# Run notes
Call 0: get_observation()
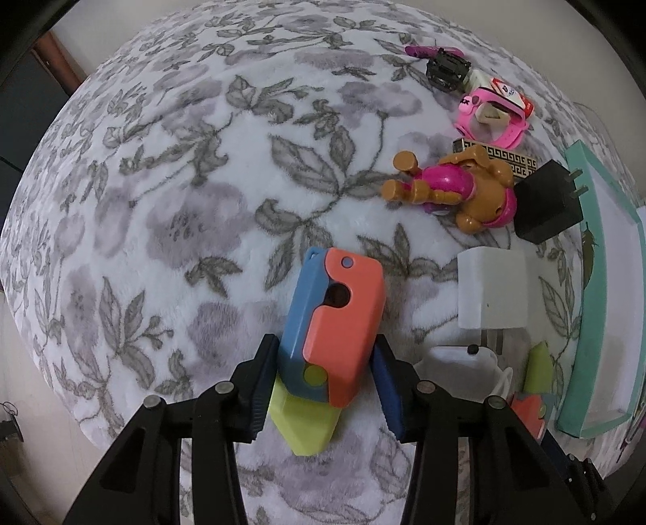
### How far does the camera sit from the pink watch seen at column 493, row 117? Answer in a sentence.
Relative to the camera, the pink watch seen at column 493, row 117 sits at a depth of 14.7 cm.

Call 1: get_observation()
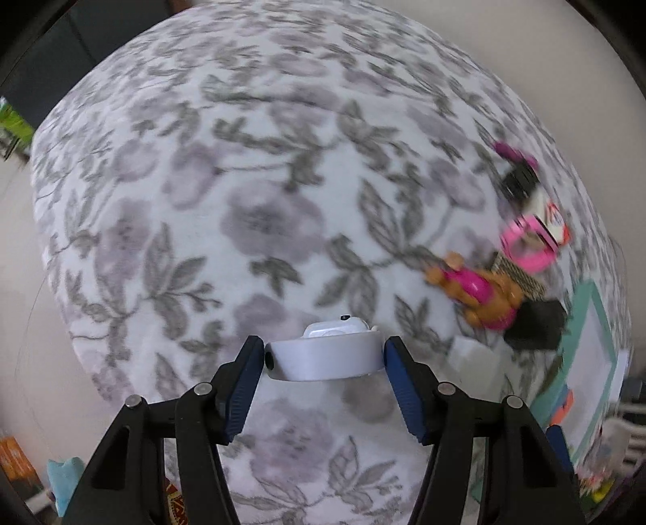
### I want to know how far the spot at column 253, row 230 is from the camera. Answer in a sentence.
The distance from the camera to the spot at column 253, row 230 is 16.3 cm.

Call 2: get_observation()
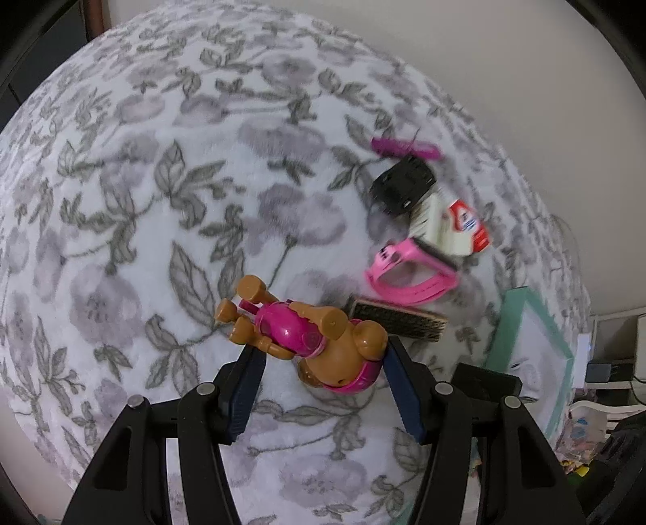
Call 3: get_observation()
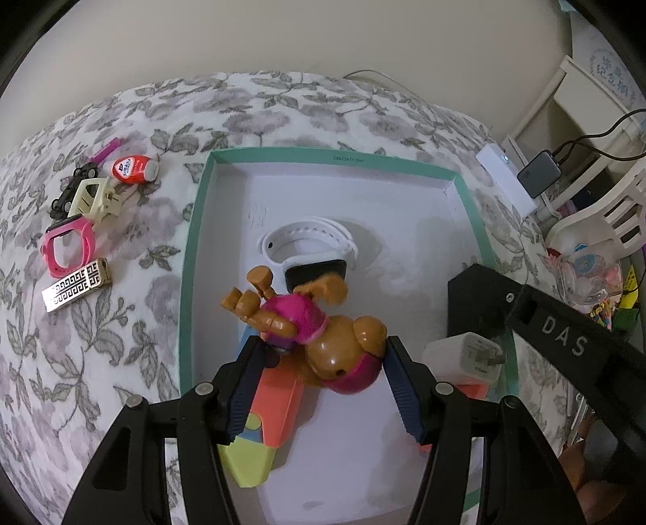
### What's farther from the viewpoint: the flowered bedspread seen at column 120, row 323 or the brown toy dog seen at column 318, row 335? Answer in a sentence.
Between the brown toy dog seen at column 318, row 335 and the flowered bedspread seen at column 120, row 323, the one that lies farther from the camera is the flowered bedspread.

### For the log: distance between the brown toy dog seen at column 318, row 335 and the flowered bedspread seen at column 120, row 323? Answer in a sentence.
The 3D distance between the brown toy dog seen at column 318, row 335 and the flowered bedspread seen at column 120, row 323 comes to 14.8 cm.

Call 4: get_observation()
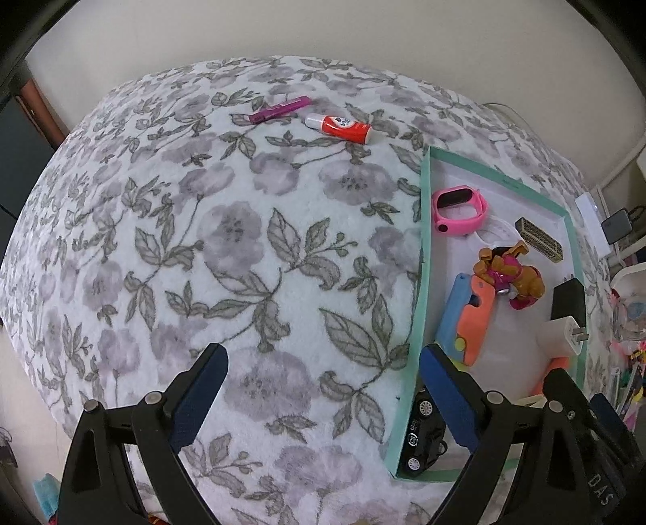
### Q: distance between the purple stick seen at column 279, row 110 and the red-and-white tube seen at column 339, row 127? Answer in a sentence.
A straight line from the purple stick seen at column 279, row 110 to the red-and-white tube seen at column 339, row 127 would be 8.7 cm long.

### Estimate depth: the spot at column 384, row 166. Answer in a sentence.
In camera coordinates, the spot at column 384, row 166 has a depth of 23.3 cm.

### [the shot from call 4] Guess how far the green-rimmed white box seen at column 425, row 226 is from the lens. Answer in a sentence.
The distance from the camera to the green-rimmed white box seen at column 425, row 226 is 19.1 cm.

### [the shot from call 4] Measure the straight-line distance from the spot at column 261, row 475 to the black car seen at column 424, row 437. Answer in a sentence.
The vector from the spot at column 261, row 475 to the black car seen at column 424, row 437 has a length of 12.6 cm.

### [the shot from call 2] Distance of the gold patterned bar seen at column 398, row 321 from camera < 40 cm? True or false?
True

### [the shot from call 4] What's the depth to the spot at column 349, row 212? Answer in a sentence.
The estimated depth of the spot at column 349, row 212 from the camera is 21.5 cm.

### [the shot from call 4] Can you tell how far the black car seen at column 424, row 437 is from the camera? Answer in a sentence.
The camera sees the black car seen at column 424, row 437 at a depth of 13.0 cm.

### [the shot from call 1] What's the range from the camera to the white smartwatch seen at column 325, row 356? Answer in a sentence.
The white smartwatch seen at column 325, row 356 is at a depth of 10.0 cm.

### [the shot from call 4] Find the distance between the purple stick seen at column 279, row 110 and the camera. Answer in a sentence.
The distance between the lens and the purple stick seen at column 279, row 110 is 25.0 cm.

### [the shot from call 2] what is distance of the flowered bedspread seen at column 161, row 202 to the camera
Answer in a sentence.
From the lens, the flowered bedspread seen at column 161, row 202 is about 14.7 cm away.

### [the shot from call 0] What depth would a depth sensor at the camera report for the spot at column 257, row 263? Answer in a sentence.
The distance between the lens and the spot at column 257, row 263 is 12.9 cm.

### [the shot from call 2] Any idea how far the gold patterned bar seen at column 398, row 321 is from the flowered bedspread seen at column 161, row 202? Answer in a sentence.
The flowered bedspread seen at column 161, row 202 lies at a distance from the gold patterned bar seen at column 398, row 321 of about 18.8 cm.

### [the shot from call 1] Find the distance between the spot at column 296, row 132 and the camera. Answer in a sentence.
The estimated depth of the spot at column 296, row 132 from the camera is 17.8 cm.

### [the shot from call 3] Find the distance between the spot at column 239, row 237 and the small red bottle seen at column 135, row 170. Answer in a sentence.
Measured point to point, the spot at column 239, row 237 and the small red bottle seen at column 135, row 170 are 12.9 cm apart.

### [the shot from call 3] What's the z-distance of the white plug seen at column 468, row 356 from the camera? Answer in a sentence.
The camera is separated from the white plug seen at column 468, row 356 by 12.3 cm.

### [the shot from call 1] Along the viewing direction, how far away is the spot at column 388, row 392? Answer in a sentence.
Measured from the camera, the spot at column 388, row 392 is 15.7 cm away.

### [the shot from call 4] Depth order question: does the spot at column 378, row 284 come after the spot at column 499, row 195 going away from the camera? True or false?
False

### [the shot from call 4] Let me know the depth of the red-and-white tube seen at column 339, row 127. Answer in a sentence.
The camera sees the red-and-white tube seen at column 339, row 127 at a depth of 22.9 cm.

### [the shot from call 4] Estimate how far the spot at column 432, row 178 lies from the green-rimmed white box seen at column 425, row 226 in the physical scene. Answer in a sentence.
The segment joining the green-rimmed white box seen at column 425, row 226 and the spot at column 432, row 178 has a length of 7.4 cm.

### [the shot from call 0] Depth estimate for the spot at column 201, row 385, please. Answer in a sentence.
The distance between the lens and the spot at column 201, row 385 is 11.8 cm.

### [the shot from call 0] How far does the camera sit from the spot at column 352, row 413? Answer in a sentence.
Along the camera's viewing axis, the spot at column 352, row 413 is 11.6 cm out.

